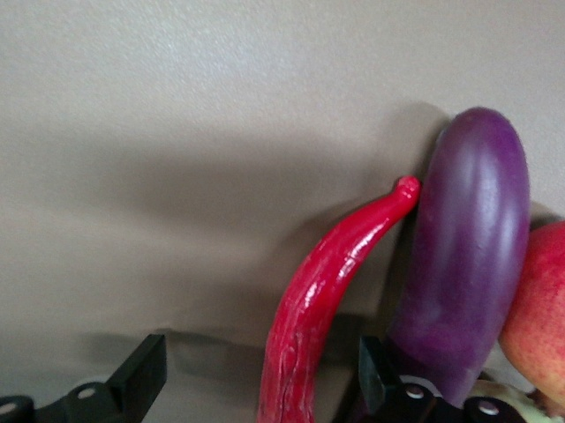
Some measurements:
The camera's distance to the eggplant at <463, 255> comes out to 0.123 meters.
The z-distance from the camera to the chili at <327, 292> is 0.134 meters.
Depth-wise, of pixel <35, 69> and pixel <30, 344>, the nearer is pixel <35, 69>.
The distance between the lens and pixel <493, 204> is 0.117 meters.
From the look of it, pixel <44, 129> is 0.119 meters from the camera.
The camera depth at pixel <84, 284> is 0.138 meters.
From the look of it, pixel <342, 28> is 0.124 meters from the camera.
